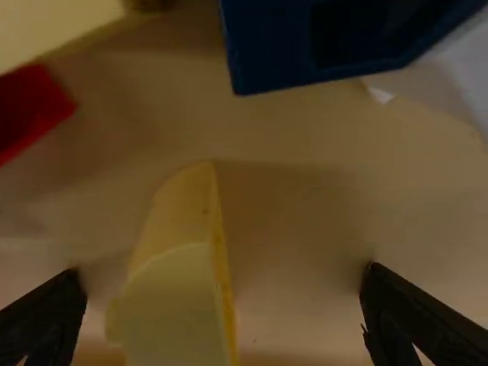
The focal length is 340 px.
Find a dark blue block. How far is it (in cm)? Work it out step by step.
Position in the image: (281, 30)
Edge pixels: (223, 24), (467, 24)
Size in the image = 467 - 223 = 244 px
Physical size ≈ 2.5 cm
Depth = focal length * physical size / size in the image = 340 * 2.5 / 244 = 3.5 cm
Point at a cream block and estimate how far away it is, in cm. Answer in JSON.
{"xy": [33, 4], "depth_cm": 3.8}
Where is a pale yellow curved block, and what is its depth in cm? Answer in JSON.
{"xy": [179, 298], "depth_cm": 5.5}
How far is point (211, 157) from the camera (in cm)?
8.0
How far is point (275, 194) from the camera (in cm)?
8.4
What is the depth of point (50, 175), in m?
0.082
